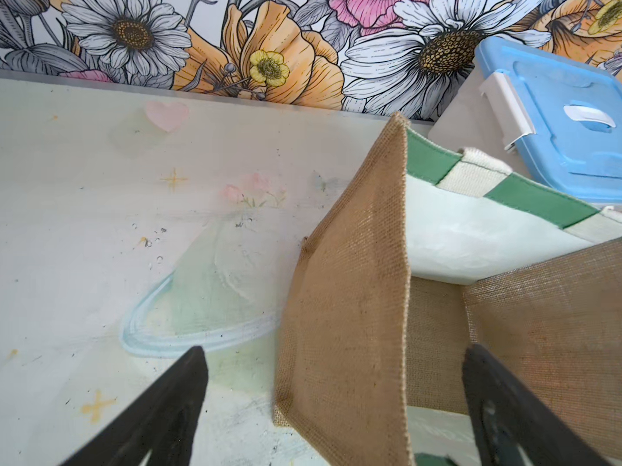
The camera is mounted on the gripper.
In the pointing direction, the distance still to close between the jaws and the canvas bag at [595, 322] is 13 cm.
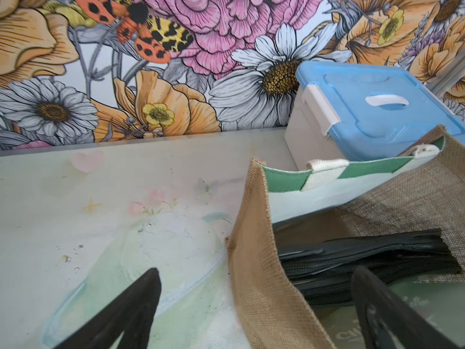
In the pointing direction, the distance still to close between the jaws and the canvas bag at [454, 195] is 15 cm.
